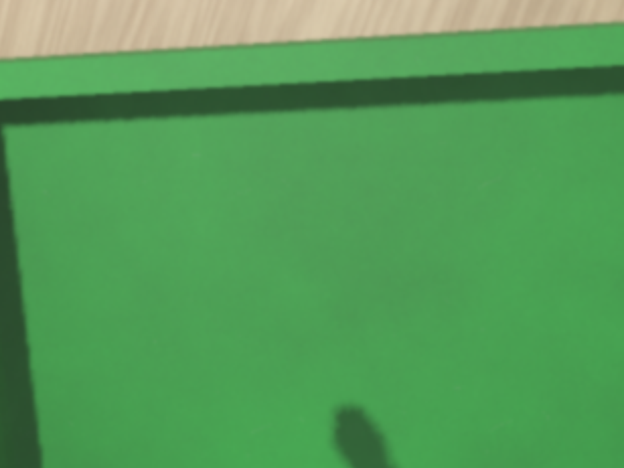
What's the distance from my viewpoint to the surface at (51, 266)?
around 9.7 inches
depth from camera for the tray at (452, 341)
around 9.3 inches
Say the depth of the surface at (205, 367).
around 9.7 inches
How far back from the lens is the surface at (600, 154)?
around 8.7 inches
